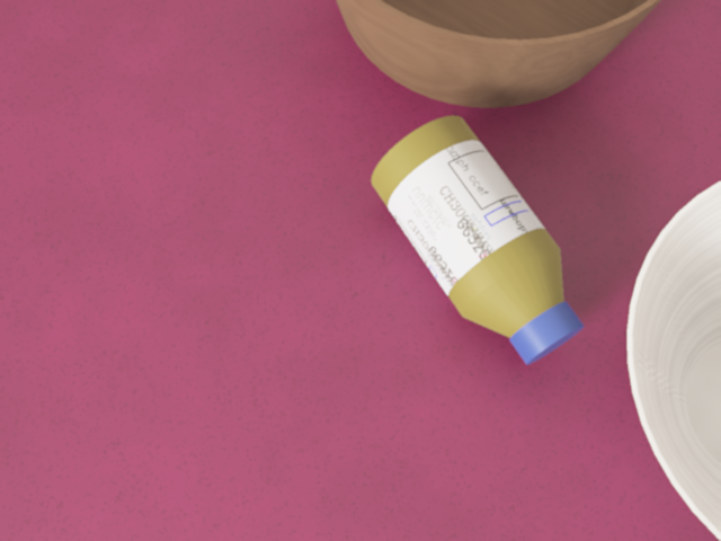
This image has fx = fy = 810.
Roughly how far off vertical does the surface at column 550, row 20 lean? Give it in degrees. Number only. 90
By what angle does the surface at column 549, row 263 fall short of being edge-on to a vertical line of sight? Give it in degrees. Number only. 46
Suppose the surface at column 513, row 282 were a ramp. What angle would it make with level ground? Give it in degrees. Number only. 35
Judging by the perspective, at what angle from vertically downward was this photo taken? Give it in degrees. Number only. 20
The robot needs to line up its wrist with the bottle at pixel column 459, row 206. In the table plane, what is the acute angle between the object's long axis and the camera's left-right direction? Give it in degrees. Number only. 58
